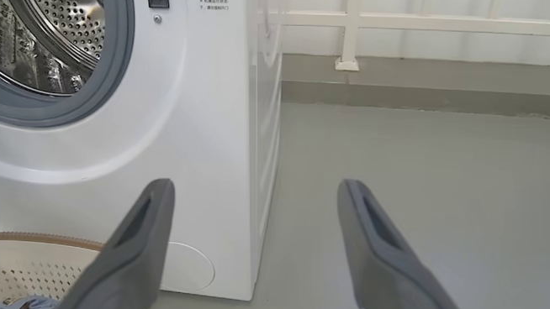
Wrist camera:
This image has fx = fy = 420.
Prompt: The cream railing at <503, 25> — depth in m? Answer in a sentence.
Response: The distance between the lens and the cream railing at <503, 25> is 1.091 metres.

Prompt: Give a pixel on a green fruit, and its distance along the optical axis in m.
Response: I can't spot any green fruit.

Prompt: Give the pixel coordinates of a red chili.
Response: I'd need a view that shows the red chili, and this one doesn't.

